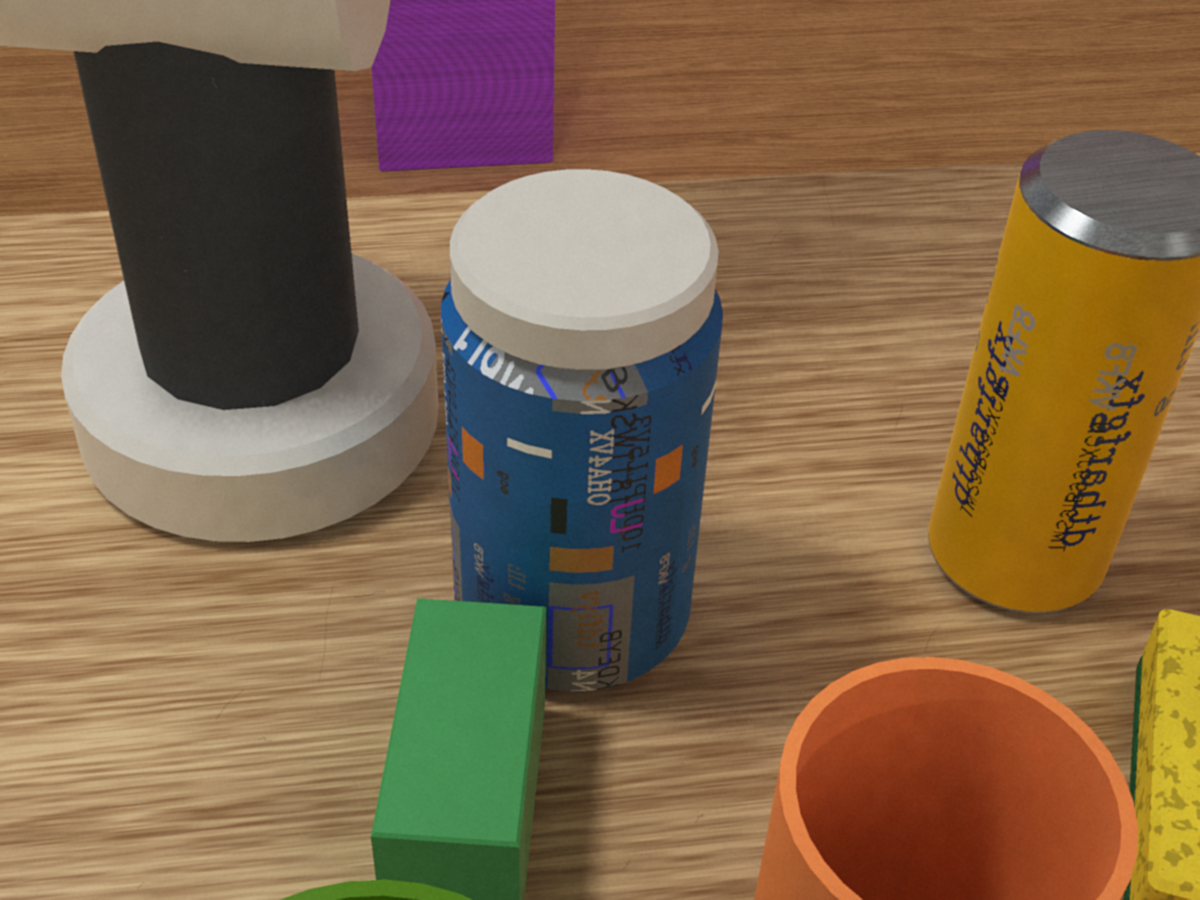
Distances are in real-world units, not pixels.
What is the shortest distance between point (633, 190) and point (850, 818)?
0.154 meters

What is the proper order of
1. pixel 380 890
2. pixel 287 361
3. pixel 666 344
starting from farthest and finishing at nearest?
1. pixel 287 361
2. pixel 666 344
3. pixel 380 890

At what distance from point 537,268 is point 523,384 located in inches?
1.03

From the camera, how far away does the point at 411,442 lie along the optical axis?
1.544 feet

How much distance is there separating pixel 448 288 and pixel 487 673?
93 mm

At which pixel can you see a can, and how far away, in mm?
(1071,369), 385 mm

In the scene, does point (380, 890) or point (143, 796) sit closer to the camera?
point (380, 890)

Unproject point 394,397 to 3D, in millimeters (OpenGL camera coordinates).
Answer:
(-61, 16, -458)

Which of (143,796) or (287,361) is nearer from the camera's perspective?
(143,796)

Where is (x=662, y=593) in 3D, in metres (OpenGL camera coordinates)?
(0.016, -0.037, -0.403)

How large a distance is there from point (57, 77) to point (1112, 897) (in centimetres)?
199.2

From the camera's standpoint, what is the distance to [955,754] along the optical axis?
0.326m

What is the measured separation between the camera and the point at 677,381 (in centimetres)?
35.2

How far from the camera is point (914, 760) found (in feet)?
1.083

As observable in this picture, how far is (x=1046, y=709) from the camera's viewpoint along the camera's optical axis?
303mm

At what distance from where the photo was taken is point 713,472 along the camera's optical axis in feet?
1.603

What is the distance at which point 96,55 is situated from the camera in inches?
14.98

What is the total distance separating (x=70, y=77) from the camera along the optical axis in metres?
2.011
